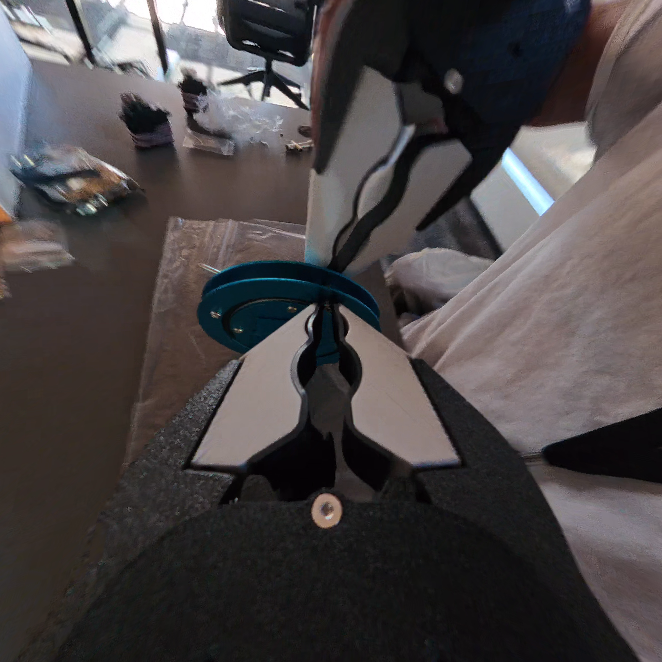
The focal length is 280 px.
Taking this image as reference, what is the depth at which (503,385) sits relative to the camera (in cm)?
22.1

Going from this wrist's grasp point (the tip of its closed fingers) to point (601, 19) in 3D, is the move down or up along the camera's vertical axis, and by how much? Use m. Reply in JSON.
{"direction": "up", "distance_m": 0.208}

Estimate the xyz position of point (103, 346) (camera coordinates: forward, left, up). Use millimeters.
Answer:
(217, 178, -12)

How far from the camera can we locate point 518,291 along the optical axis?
22.8cm

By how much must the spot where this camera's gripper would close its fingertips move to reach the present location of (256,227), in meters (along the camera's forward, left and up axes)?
(0.166, 0.086, 0.104)

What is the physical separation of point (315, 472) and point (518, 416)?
15.4 cm

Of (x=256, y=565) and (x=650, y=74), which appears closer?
(x=256, y=565)

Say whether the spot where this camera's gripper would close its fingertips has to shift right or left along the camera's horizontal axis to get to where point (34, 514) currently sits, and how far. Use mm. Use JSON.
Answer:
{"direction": "left", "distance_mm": 173}

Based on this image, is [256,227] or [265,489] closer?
[265,489]

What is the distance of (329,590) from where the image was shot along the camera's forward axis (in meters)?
0.042

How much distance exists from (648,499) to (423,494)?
0.157 meters

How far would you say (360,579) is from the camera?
43mm

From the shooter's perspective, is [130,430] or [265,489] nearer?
[265,489]

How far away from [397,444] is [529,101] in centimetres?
14.9

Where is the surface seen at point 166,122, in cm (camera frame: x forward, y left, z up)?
(34.2, 20.2, 25.7)

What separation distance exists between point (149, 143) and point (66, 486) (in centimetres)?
37.1

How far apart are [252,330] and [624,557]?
22.6 cm

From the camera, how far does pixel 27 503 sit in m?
0.164

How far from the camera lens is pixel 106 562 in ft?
0.158

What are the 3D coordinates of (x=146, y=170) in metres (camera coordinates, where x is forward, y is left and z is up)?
(0.326, 0.217, 0.188)

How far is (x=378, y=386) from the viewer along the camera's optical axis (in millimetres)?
84

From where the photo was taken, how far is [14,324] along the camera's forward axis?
0.211 meters

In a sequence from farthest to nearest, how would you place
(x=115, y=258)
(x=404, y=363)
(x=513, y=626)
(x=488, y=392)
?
1. (x=115, y=258)
2. (x=488, y=392)
3. (x=404, y=363)
4. (x=513, y=626)

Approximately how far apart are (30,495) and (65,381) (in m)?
0.072

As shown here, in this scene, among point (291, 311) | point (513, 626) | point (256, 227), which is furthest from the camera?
point (256, 227)

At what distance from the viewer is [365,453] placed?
7.1 centimetres

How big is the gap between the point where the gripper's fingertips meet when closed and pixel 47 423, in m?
0.207
